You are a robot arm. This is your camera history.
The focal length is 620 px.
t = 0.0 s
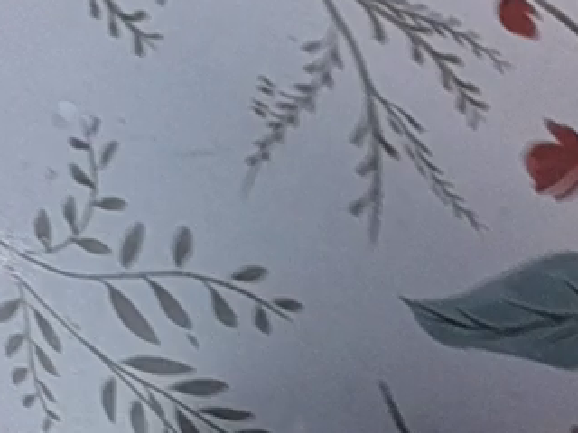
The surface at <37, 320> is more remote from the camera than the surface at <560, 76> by 0.022 m.
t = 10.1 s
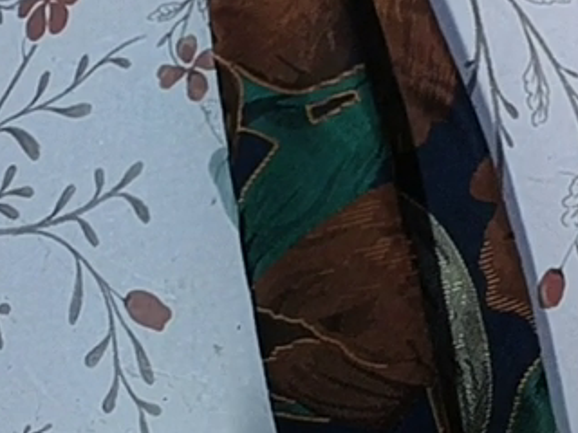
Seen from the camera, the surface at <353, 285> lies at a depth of 0.108 m.
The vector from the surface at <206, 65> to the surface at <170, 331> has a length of 0.059 m.
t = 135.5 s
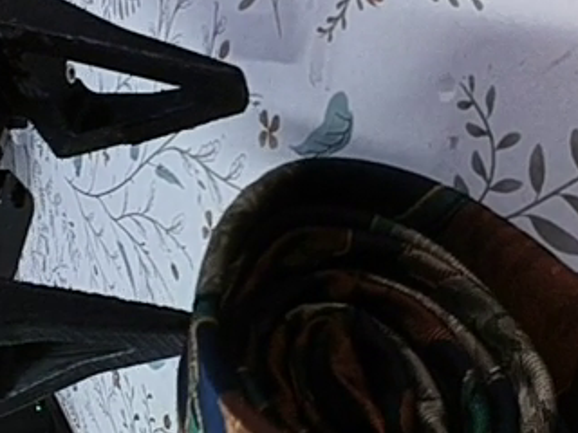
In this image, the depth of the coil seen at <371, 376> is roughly 0.108 m.
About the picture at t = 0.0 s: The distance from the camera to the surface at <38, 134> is 0.110 m.
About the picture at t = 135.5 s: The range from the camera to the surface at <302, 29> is 0.163 m.
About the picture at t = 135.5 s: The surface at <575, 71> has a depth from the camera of 0.098 m.
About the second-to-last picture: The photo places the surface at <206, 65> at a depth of 0.134 m.
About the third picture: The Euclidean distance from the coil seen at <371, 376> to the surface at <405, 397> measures 0.008 m.
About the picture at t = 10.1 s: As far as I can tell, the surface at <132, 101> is 0.137 m from the camera.
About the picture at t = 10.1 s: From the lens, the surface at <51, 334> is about 0.134 m away.
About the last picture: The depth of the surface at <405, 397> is 0.105 m.
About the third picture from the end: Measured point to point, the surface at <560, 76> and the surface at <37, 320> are 0.104 m apart.
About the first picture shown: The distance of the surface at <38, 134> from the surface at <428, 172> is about 0.072 m.
